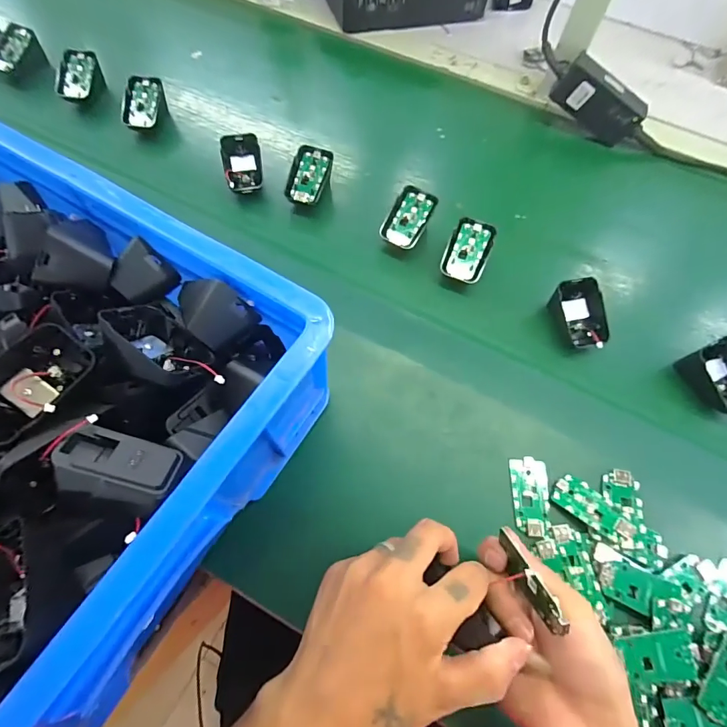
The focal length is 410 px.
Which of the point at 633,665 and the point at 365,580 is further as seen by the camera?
the point at 633,665

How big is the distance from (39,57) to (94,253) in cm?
54.6

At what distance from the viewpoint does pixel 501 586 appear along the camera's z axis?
25.7cm

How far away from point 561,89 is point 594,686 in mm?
619

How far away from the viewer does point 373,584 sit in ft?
0.735

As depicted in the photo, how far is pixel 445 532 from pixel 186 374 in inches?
7.60

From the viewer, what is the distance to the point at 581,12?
0.488 metres

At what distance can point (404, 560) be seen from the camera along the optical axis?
234mm

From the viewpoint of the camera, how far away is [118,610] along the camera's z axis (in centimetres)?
19.6

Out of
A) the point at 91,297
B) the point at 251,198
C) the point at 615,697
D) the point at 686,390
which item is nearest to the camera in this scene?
the point at 615,697

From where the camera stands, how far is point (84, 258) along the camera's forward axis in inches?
10.97

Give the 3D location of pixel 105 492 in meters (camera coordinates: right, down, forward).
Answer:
(-0.141, 0.071, 0.223)

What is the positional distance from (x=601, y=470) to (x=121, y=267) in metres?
0.429

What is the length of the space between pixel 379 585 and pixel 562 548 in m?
0.195

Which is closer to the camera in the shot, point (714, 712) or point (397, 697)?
point (397, 697)

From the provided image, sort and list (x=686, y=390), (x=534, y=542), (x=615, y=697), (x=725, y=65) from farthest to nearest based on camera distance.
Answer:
(x=725, y=65) → (x=686, y=390) → (x=534, y=542) → (x=615, y=697)

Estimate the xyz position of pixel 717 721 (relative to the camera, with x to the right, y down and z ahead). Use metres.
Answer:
(0.256, 0.259, 0.294)

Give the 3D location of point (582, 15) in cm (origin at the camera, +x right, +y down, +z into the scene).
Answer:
(26.3, -41.9, 48.9)

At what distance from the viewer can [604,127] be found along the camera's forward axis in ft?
1.763

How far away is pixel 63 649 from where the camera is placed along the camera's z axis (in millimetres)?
187

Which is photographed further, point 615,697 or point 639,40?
point 639,40

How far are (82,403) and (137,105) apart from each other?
46.2 centimetres

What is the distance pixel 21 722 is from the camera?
0.176m
